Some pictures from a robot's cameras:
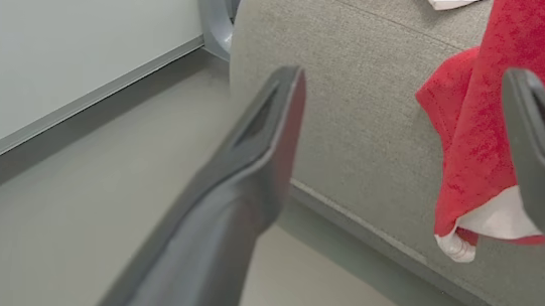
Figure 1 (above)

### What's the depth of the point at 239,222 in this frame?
8 cm.

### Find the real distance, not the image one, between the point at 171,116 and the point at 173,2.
17 cm.

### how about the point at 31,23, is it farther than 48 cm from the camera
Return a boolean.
True

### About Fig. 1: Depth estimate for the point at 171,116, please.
80 cm.

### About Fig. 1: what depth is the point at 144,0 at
70 cm.

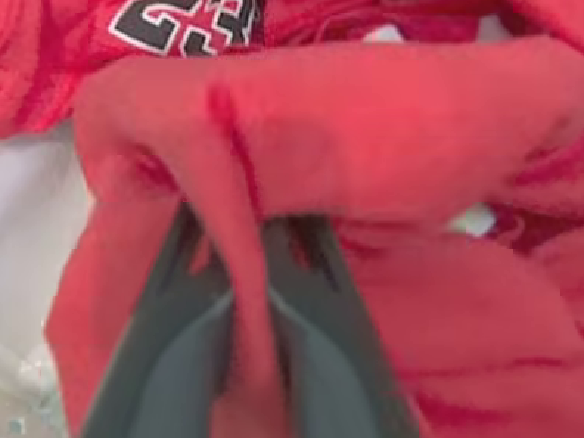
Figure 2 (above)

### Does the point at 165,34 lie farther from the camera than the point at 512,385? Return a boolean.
True

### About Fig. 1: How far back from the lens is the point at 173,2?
74 cm.

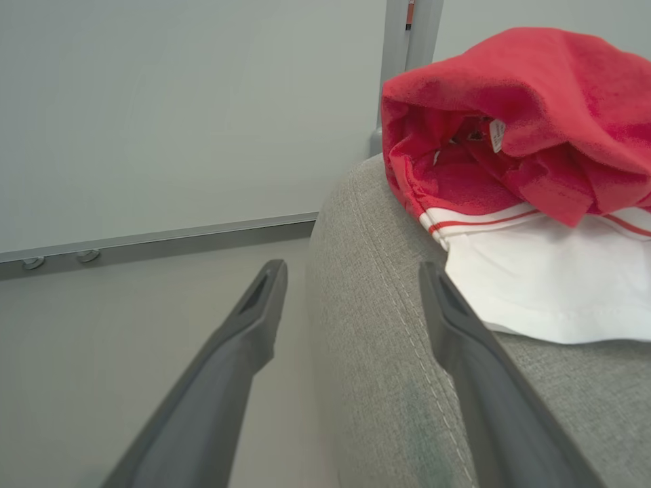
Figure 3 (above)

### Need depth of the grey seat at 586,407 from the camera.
12 cm.

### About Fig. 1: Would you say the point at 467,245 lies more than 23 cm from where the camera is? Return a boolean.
True

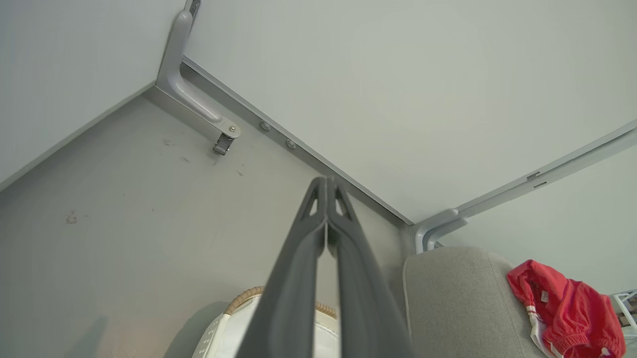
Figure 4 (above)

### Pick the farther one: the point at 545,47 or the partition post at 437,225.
The partition post at 437,225.

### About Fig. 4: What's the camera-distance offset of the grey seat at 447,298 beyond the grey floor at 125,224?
11 cm.

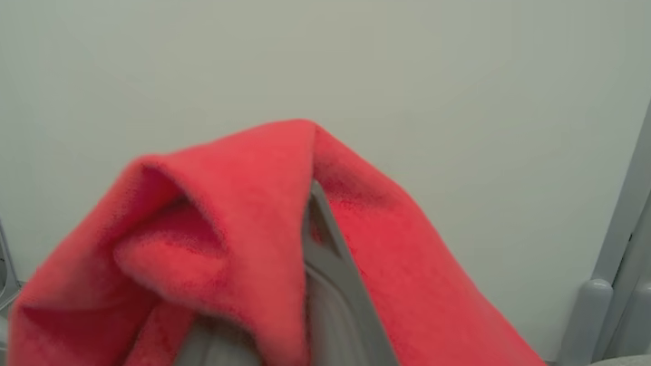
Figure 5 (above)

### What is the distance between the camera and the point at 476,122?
58 cm.

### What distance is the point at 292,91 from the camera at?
58 cm.

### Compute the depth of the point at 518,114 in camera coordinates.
57 cm.

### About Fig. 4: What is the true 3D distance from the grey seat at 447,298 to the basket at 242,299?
46 cm.

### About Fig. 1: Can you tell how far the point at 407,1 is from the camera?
38 cm.

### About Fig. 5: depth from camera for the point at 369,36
54 cm.

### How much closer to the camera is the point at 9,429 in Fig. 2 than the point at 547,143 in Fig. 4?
44 cm.

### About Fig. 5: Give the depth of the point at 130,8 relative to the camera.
55 cm.

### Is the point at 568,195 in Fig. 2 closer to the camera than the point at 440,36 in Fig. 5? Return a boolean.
True

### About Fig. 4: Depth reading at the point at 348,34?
53 cm.

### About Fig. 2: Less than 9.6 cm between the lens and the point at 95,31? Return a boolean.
False

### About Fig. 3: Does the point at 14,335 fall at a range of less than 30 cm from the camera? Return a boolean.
False

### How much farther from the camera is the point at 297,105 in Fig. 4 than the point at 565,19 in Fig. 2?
50 cm.

